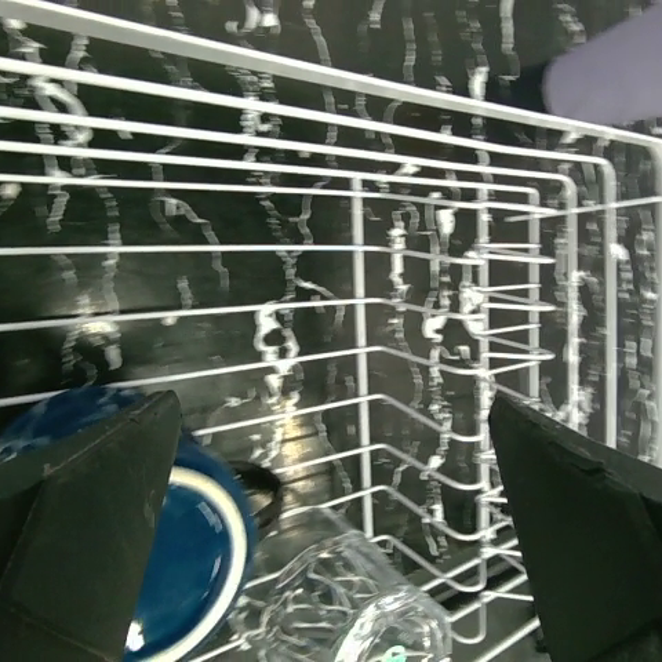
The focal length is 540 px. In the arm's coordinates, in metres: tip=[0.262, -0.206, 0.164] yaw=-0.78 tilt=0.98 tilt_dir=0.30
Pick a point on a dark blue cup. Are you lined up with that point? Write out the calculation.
Dark blue cup: at (189, 552)
Spot straight below the gripper: (168, 362)
Offset right in the picture ≈ -0.024 m (measured in the arm's xy plane; from this camera angle, the point appears right of the landing spot)
Offset up in the picture ≈ -0.055 m
Picture right, in the arm's axes = (cos(yaw), sin(yaw)) = (cos(-0.78), sin(-0.78)) = (0.711, -0.703)
Picture up, in the arm's axes = (-sin(yaw), cos(yaw)) = (0.703, 0.711)
Move = offset right × picture right + offset up × picture up = -0.024 × (0.711, -0.703) + (-0.055) × (0.703, 0.711) = (-0.056, -0.022) m
New position = tip + move = (0.262, -0.206) + (-0.056, -0.022) = (0.206, -0.228) m
Distance to move = √((-0.056)² + (-0.022)²) = 0.060 m
Lined up (within 0.02 m)? 0.060 ≥ 0.02, so no
